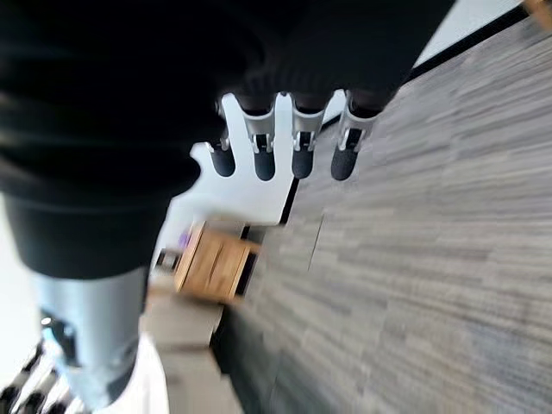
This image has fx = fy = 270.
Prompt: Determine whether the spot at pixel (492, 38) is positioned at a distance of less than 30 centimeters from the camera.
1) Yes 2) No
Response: 2) No

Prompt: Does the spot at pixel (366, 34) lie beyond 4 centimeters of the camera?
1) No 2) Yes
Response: 2) Yes

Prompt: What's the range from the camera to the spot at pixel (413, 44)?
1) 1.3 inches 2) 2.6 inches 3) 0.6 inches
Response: 2) 2.6 inches

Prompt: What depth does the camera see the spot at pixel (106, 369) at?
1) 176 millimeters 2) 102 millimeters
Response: 2) 102 millimeters

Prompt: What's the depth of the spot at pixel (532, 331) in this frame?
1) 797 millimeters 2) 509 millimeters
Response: 2) 509 millimeters

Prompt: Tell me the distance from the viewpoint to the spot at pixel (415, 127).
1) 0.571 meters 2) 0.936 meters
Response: 2) 0.936 meters

